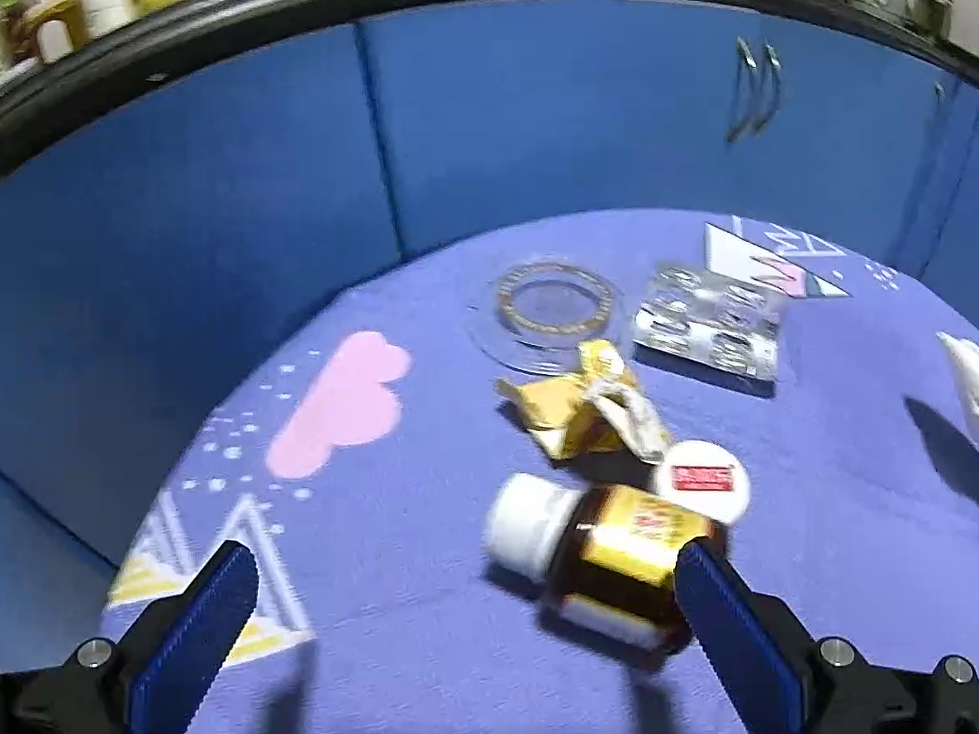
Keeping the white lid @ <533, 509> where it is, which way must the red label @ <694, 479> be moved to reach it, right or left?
Left.

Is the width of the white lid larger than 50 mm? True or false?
False.

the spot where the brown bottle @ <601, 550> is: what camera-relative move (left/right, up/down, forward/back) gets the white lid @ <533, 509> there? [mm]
Right: 17 mm / down: 9 mm / back: 15 mm.

